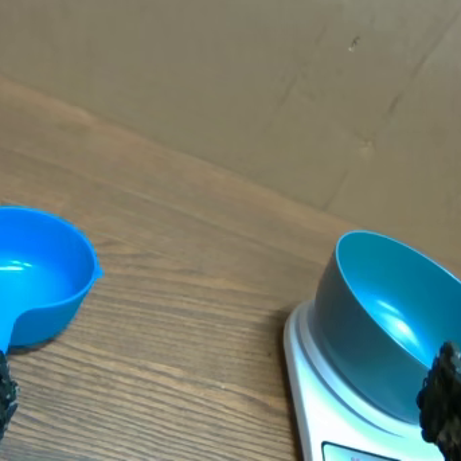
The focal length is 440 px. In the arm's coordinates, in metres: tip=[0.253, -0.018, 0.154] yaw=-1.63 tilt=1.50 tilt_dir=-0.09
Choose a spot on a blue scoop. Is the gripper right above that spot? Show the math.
Blue scoop: pixel (20, 273)
Going straight down, the gripper lands: below the image
Offset right in the image ≈ -0.078 m
Offset up in the image ≈ 0.175 m
Image right, in the arm's axes = (cos(yaw), sin(yaw)) = (cos(-1.63), sin(-1.63)) = (-0.059, -0.998)
Image up, in the arm's axes = (-sin(yaw), cos(yaw)) = (0.998, -0.059)
Move = offset right × image right + offset up × image up = -0.078 × (-0.059, -0.998) + 0.175 × (0.998, -0.059) = (0.179, 0.068) m
Goal = tip + move = (0.253, -0.018) + (0.179, 0.068) = (0.432, 0.050) m
Distance to move = √(0.179² + 0.068²) = 0.191 m
Lined up (within 0.02 m)? 0.191 ≥ 0.02, so no
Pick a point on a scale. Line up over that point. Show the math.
Scale: pixel (350, 432)
Going straight down, the gripper lands: below the image
Offset right in the image ≈ 0.170 m
Offset up in the image ≈ 0.122 m
Image right, in the arm's axes = (cos(yaw), sin(yaw)) = (cos(-1.63), sin(-1.63)) = (-0.059, -0.998)
Image up, in the arm's axes = (-sin(yaw), cos(yaw)) = (0.998, -0.059)
Move = offset right × image right + offset up × image up = 0.170 × (-0.059, -0.998) + 0.122 × (0.998, -0.059) = (0.112, -0.177) m
Goal = tip + move = (0.253, -0.018) + (0.112, -0.177) = (0.365, -0.195) m
Distance to move = √(0.112² + (-0.177)²) = 0.209 m
Lined up to begin with (within 0.02 m)? 0.209 ≥ 0.02, so no
